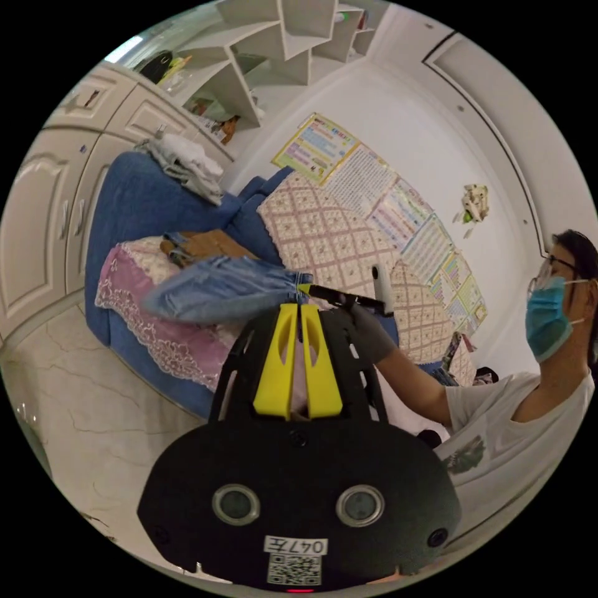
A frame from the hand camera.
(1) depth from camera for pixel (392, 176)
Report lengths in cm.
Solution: 137.9 cm.
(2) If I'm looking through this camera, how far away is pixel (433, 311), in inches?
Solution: 57.5 in.
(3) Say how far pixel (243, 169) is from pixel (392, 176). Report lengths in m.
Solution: 1.529 m.
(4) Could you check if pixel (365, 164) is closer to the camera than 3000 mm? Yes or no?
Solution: Yes.
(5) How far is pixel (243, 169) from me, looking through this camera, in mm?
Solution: 1402 mm.
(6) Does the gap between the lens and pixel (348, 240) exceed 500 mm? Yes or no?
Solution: Yes.
